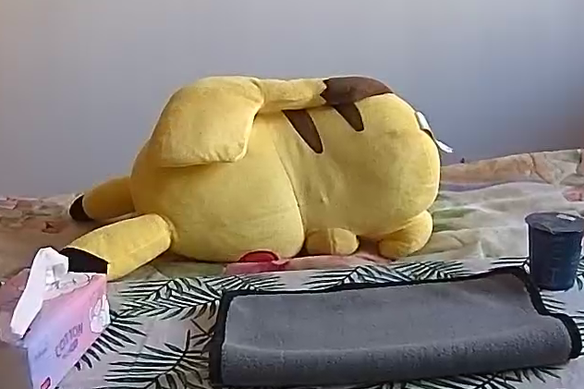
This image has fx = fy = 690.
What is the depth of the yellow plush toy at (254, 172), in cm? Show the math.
Actual size ≈ 20.4 cm
Opposite edges: (248, 77), (260, 250)
Apparent size = √((260 − 248)² + (250 − 77)²) = 173 px
Depth = focal length × actual size / apparent size = 690 × 20.4 / 173 = 81.4 cm
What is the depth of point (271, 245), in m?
0.783
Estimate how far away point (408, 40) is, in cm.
171.9
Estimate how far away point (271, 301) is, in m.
0.620
